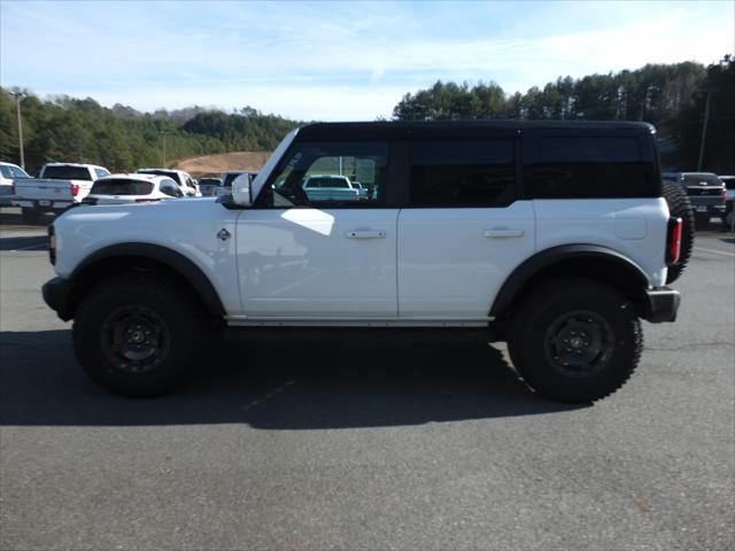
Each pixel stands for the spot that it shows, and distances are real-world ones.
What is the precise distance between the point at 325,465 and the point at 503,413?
1434mm

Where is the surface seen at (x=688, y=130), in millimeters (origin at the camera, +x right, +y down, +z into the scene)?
(32480, -14700, 58625)

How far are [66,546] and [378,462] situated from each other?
1.64 m

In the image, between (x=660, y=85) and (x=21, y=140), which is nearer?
(x=21, y=140)

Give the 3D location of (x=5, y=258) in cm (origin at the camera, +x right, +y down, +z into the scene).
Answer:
(-751, -35, 1201)

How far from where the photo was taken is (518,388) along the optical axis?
4.64 m

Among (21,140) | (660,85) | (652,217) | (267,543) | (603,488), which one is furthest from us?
(660,85)

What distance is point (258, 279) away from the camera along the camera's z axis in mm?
4312

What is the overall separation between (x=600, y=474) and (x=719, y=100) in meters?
62.9

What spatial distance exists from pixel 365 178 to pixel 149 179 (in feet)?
37.4

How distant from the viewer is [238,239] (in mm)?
4273

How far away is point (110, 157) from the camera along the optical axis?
69.6m

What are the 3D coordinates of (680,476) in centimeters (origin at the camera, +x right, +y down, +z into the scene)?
(174, 112, 322)

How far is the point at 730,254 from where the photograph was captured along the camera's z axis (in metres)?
13.9

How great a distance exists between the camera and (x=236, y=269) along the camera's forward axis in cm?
430

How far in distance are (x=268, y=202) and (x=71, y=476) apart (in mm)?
2201

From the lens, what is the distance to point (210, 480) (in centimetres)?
320

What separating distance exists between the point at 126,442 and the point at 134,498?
0.75 metres

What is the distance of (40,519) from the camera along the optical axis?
2.84 metres

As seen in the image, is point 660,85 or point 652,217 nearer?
point 652,217

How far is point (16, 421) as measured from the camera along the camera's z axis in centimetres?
401

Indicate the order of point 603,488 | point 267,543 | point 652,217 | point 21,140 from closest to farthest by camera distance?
point 267,543 < point 603,488 < point 652,217 < point 21,140

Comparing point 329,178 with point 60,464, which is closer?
point 60,464
